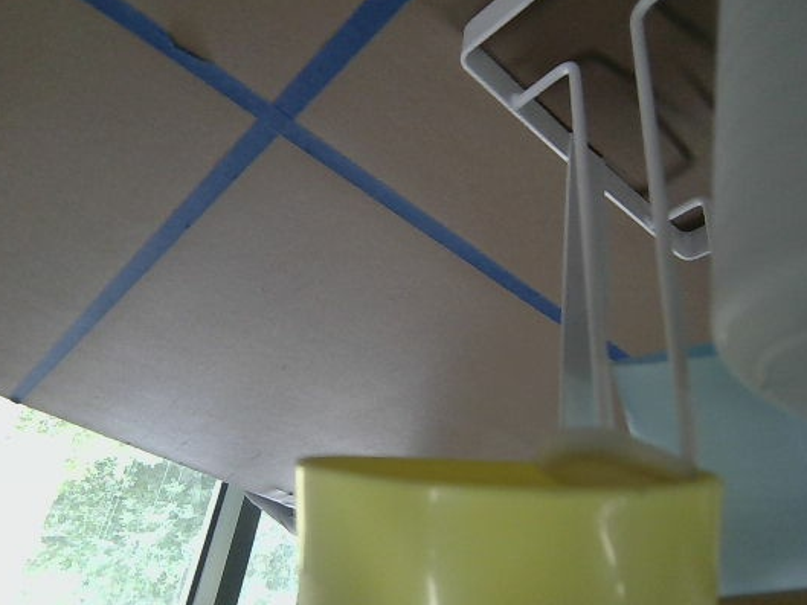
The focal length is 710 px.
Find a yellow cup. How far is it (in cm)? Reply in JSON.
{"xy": [563, 575], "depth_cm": 10.2}
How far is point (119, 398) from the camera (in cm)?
50.8
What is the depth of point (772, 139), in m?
0.094
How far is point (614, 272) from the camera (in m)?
0.318
